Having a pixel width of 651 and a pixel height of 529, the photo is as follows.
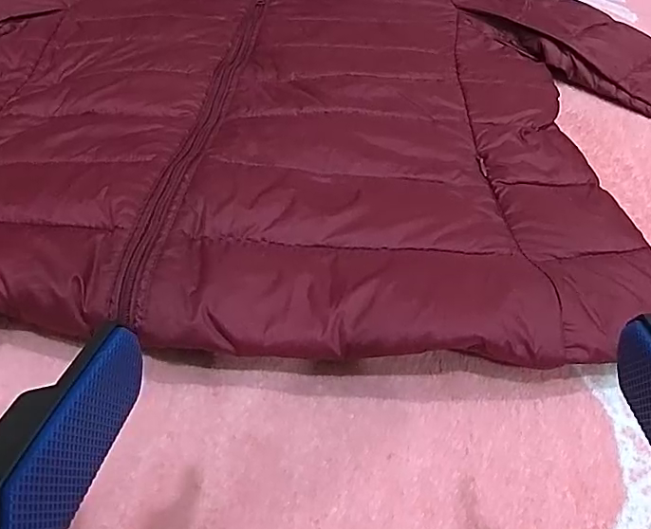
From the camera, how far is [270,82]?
1.347ft

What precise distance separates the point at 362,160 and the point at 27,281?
0.628 ft

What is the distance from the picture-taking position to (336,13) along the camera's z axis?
496 millimetres

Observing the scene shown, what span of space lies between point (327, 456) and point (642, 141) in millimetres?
330

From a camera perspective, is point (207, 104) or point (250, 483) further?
point (207, 104)

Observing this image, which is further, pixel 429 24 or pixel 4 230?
pixel 429 24

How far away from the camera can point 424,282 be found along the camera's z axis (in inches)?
10.07

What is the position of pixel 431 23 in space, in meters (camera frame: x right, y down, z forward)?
(0.092, -0.212, 0.485)

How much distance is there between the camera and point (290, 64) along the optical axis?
0.43m

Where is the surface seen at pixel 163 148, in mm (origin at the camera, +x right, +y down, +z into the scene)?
(-97, -66, 338)

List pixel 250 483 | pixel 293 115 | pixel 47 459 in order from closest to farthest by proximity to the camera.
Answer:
pixel 47 459, pixel 250 483, pixel 293 115

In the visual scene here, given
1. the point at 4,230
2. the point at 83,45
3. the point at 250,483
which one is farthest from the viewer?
the point at 83,45

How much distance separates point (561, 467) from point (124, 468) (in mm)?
179

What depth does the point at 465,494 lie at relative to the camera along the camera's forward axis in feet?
0.72

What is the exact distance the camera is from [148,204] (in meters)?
0.29

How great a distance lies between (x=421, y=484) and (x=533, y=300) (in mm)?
95

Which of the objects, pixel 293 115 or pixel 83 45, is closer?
pixel 293 115

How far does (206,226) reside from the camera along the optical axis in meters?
0.28

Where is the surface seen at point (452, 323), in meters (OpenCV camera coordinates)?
(0.052, 0.025, 0.241)

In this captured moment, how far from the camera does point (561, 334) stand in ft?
0.80

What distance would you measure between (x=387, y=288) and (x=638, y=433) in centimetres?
13.2

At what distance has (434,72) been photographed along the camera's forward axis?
426mm

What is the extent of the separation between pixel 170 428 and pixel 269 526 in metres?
0.06
